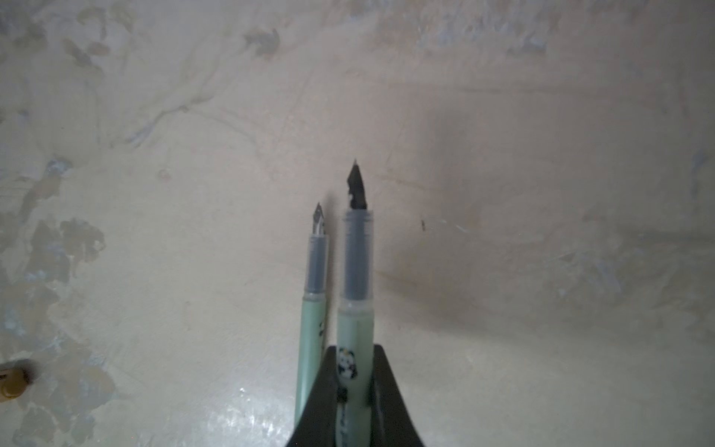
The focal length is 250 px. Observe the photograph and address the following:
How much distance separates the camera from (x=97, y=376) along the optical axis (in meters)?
0.155

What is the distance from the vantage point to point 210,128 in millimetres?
148

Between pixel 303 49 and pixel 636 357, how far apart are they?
8.20 inches

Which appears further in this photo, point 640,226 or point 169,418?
point 169,418

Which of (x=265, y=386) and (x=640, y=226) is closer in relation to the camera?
(x=640, y=226)

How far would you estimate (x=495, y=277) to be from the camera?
0.118 meters

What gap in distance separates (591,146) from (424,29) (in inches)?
3.70

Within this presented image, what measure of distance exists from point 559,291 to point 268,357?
0.477 ft

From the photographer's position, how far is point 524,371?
0.114 m

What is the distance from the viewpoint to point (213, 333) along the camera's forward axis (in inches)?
5.58

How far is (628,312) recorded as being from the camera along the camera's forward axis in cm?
10.8

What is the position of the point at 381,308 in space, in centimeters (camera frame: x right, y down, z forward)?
(1.4, 4.1, 12.6)

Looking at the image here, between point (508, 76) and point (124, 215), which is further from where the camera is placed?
point (124, 215)

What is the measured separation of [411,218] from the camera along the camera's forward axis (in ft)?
0.411

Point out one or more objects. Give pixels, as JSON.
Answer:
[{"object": "uncapped mint barrel", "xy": [356, 310]}]

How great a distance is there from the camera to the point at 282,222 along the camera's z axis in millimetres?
137

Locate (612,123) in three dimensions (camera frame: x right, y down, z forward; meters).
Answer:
(0.115, -0.040, 0.112)

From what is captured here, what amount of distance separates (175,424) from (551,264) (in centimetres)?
21.3
